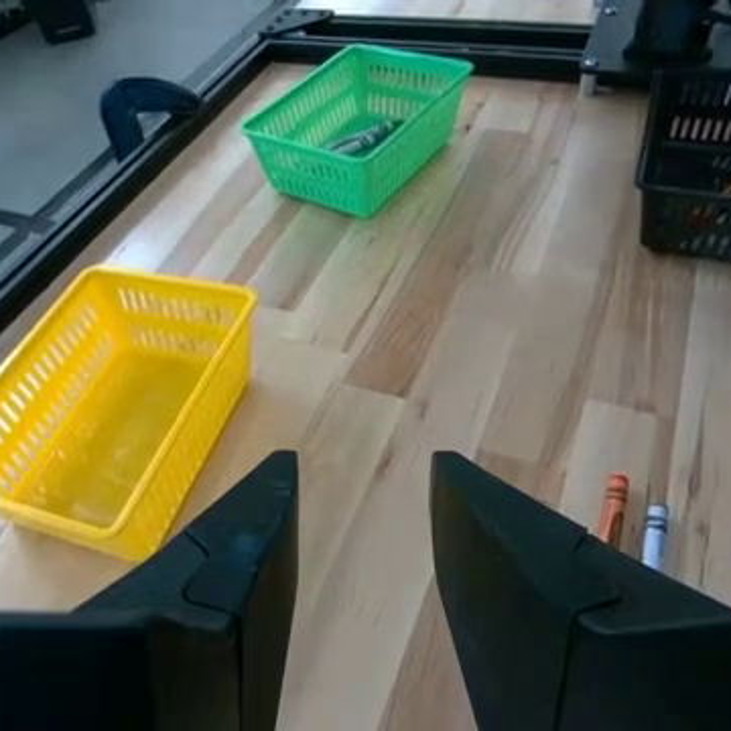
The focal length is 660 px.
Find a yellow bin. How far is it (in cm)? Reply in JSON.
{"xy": [74, 447], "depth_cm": 36.4}
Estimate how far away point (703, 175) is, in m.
0.459
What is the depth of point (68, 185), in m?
2.296
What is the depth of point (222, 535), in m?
0.073
